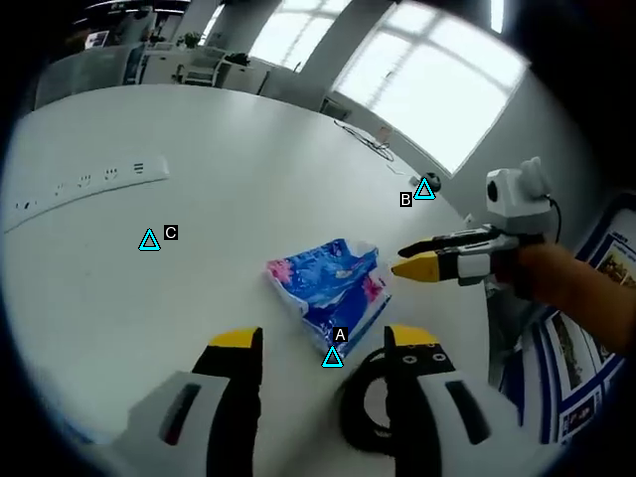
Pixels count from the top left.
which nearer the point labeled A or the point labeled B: the point labeled A
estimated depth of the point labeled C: 14 centimeters
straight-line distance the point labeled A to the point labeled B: 116 centimeters
